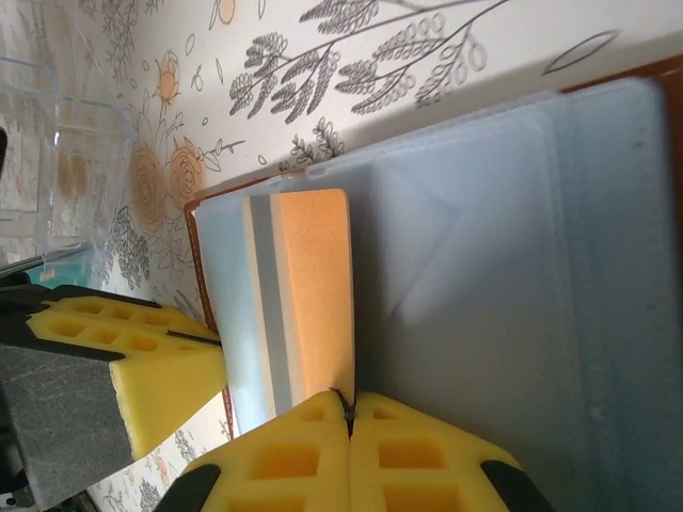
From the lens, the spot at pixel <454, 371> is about 8 cm away.
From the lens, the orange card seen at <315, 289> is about 10 cm away.
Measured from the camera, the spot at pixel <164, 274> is 19 cm away.
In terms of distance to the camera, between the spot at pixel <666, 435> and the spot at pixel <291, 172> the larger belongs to the spot at pixel <291, 172>.
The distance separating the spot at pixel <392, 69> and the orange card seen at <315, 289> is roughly 5 cm.
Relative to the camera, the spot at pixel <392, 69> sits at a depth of 9 cm.
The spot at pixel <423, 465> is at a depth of 7 cm.
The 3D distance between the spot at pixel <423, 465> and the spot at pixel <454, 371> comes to 2 cm.
